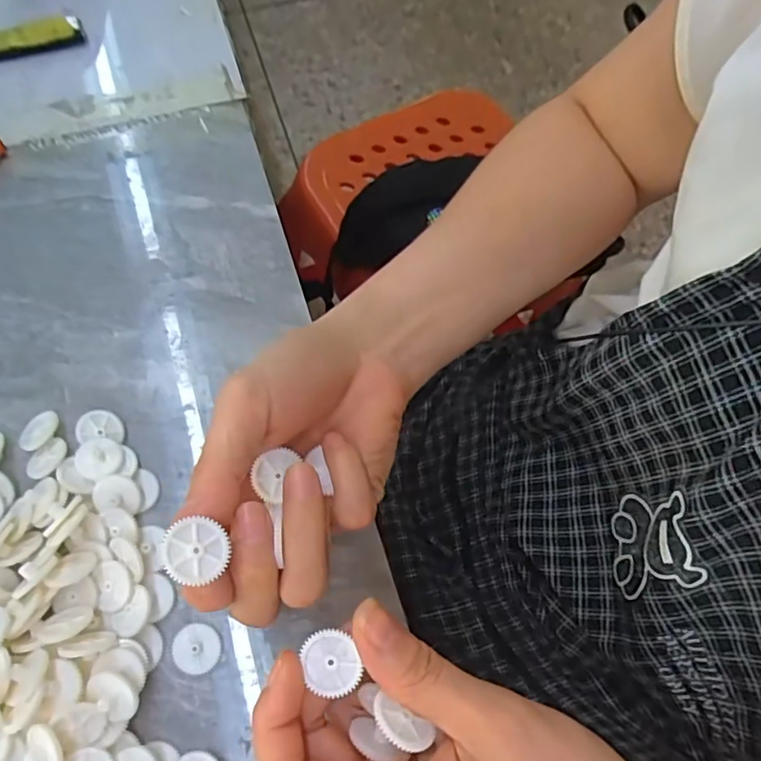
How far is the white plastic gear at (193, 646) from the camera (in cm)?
25.2
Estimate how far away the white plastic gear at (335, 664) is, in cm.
19.5
